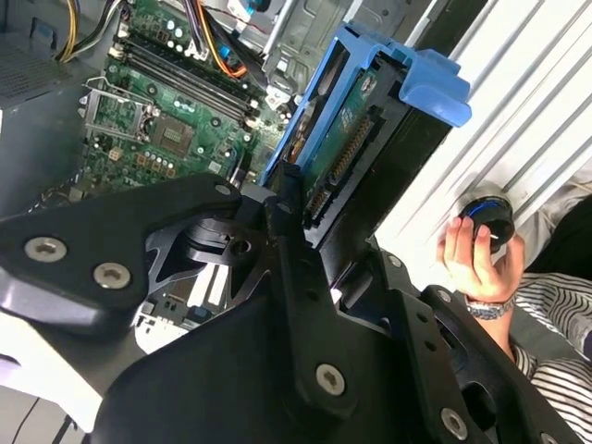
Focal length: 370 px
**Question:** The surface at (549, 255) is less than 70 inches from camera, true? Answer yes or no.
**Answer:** yes

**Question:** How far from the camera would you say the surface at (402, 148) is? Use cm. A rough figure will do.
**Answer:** 11 centimeters

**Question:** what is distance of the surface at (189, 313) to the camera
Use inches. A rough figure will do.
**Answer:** 15 inches

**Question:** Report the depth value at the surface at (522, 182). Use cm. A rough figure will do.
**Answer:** 45 centimeters

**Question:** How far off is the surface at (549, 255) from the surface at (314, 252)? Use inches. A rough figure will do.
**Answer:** 32 inches

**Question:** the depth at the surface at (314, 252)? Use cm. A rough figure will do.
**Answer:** 10 centimeters

